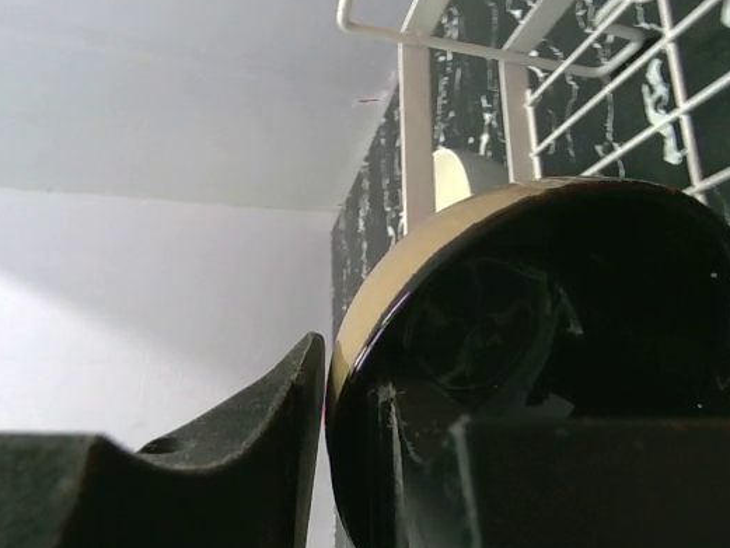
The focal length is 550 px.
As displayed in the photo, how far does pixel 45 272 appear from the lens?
3.096 ft

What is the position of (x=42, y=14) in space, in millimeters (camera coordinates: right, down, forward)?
(-349, -280, 598)

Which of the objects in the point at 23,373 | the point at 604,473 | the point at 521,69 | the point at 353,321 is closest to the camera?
the point at 604,473

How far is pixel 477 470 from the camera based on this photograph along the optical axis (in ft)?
0.126

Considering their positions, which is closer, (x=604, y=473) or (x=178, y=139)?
(x=604, y=473)

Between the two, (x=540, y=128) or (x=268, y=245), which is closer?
(x=540, y=128)

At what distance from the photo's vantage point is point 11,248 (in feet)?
3.088

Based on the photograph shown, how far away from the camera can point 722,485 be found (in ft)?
0.104

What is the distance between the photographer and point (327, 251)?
1066 millimetres

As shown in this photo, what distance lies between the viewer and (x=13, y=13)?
0.597 metres

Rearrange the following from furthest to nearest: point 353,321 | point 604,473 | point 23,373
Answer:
1. point 23,373
2. point 353,321
3. point 604,473

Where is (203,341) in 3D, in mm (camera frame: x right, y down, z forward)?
(-283, 118, 972)

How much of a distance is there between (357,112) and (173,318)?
0.491m

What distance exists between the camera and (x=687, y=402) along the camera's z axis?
0.154m

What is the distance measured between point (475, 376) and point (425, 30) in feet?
0.521

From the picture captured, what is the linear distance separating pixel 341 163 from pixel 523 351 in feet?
2.468

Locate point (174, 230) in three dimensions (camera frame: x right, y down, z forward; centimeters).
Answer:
(-34.7, -7.9, 101.0)

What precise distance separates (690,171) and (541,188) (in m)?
0.140

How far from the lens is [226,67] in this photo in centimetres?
67.8

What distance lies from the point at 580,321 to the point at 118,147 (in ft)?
2.765

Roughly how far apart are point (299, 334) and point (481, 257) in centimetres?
86.8

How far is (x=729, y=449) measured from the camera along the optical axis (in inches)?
1.30
